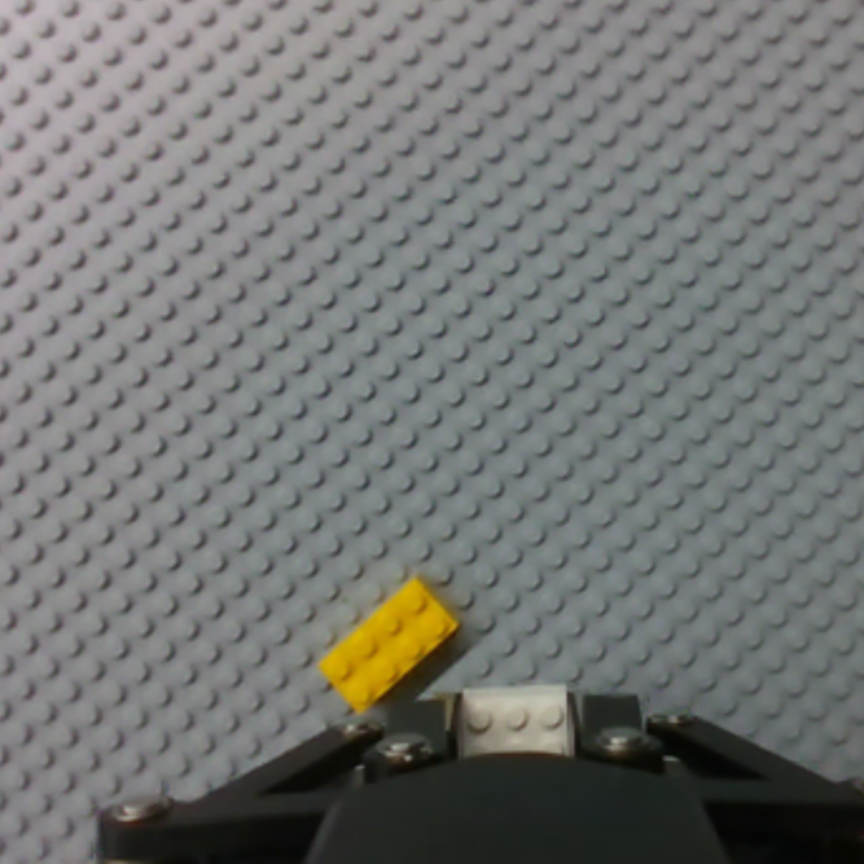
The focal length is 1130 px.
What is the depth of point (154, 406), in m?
0.283
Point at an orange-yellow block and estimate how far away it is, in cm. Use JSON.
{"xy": [411, 623], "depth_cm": 27.8}
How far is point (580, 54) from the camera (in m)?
0.286
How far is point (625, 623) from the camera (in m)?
0.286
